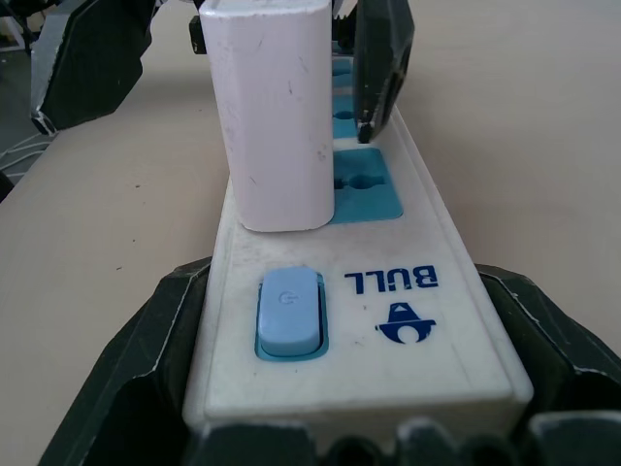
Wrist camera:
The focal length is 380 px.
### Please tell me whether the power strip at x=417, y=360 or the empty blue socket at x=364, y=185 is farther from the camera.
A. the empty blue socket
B. the power strip
A.

### Can you see whether the blue switch at x=288, y=313 or the surface at x=358, y=158 is farther from the camera?
A. the blue switch at x=288, y=313
B. the surface at x=358, y=158
B.

### Could you estimate how far the surface at x=475, y=392 is from the camera?
A. 6.0 cm
B. 3.5 cm
C. 10.4 cm
A.

### depth from camera for the surface at x=256, y=235
A. 17.1 cm
B. 9.0 cm
C. 32.6 cm
B.

### I'd like the distance from the camera to the surface at x=249, y=42.
A. 4.2 cm
B. 17.8 cm
C. 11.0 cm
D. 6.8 cm
D.

### Depth-wise, which is further back, the surface at x=385, y=173 or the surface at x=243, y=349?
A. the surface at x=385, y=173
B. the surface at x=243, y=349
A.

### Range to the surface at x=376, y=149?
A. 5.3 cm
B. 11.4 cm
B.

### what's the real distance the blue switch at x=288, y=313 to the empty blue socket at x=364, y=185
A. 8.4 cm
B. 14.3 cm
C. 5.0 cm
C.

